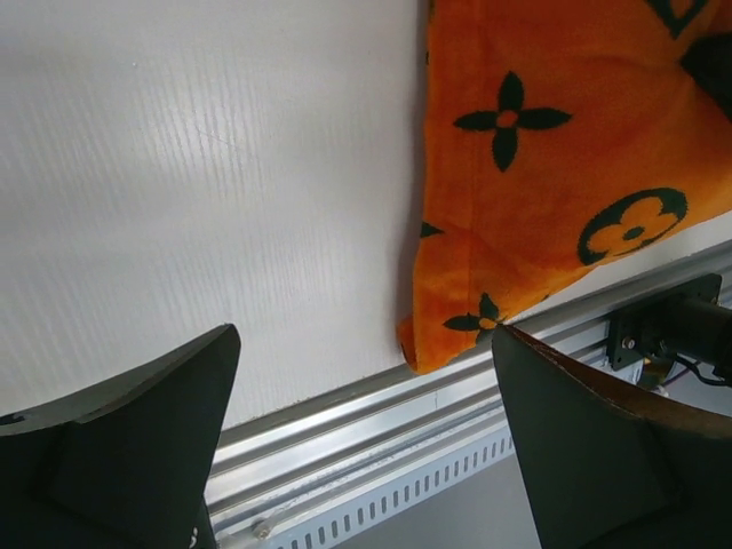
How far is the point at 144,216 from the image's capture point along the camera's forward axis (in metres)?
0.23

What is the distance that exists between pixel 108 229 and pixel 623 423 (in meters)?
0.23

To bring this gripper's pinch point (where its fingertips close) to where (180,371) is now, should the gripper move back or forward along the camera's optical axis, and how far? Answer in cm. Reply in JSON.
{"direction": "back", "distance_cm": 4.4}

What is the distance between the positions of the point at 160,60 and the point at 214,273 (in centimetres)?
10.9

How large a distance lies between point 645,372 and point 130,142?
569mm

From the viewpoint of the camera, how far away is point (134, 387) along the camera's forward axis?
3.64 inches

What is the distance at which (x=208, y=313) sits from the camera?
0.848 ft

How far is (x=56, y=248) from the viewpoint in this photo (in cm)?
21.4

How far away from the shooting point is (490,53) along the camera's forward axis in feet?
0.78

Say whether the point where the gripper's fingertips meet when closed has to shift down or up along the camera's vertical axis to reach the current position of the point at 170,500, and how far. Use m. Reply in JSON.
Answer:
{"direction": "down", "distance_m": 0.032}

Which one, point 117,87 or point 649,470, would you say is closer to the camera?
point 649,470

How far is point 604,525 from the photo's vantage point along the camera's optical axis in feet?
0.26

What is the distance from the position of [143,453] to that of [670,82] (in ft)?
0.86

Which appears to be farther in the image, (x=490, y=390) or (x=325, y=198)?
(x=490, y=390)

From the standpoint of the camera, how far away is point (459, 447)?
1.312 feet

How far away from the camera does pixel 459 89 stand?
25.3 centimetres

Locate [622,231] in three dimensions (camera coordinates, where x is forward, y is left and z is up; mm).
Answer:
(238, -143, 29)

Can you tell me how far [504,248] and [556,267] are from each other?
0.101 feet

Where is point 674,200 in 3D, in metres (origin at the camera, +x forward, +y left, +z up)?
(0.226, -0.163, 0.044)

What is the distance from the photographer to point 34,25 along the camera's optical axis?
18.6 centimetres

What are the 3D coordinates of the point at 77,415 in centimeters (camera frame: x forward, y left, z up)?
(7.6, 4.8, -2.2)

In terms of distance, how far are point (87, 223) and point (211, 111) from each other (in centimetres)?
8.1

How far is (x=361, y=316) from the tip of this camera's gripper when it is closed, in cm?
16.1

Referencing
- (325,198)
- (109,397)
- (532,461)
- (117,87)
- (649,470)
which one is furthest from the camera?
(325,198)

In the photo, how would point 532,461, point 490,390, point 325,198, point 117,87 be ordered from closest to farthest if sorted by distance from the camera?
point 532,461, point 117,87, point 325,198, point 490,390

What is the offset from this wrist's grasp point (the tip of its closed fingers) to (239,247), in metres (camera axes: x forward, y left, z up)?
(0.105, 0.066, 0.038)

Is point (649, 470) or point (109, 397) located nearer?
point (649, 470)
